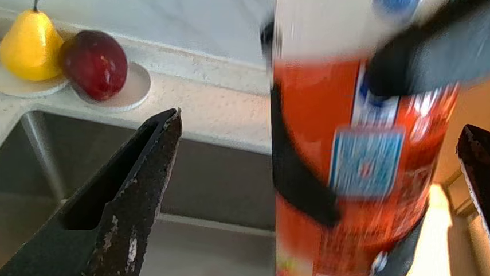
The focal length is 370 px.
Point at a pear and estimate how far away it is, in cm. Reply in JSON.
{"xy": [30, 43], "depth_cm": 44.3}
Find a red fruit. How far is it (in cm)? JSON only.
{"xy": [91, 57], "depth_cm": 44.6}
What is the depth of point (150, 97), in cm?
52.2
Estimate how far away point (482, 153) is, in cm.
10.7
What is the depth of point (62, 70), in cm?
46.2
